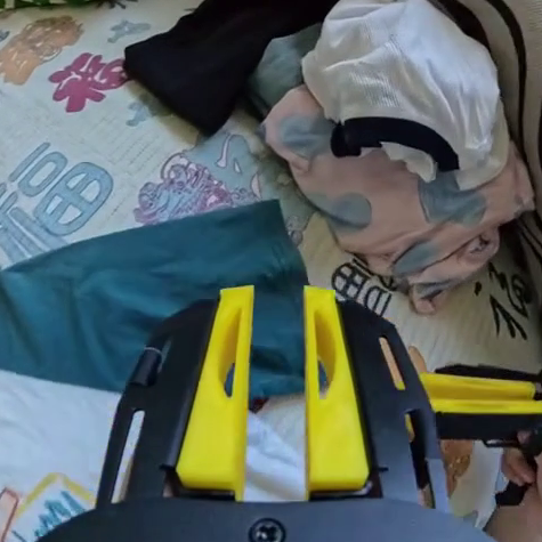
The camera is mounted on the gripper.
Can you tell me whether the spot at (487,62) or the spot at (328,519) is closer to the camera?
The spot at (328,519)
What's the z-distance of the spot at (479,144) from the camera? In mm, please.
212 millimetres
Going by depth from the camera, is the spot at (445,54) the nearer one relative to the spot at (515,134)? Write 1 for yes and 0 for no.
1
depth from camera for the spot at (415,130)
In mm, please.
212 millimetres
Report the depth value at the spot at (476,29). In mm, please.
201 millimetres
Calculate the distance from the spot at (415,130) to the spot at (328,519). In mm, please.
244 millimetres
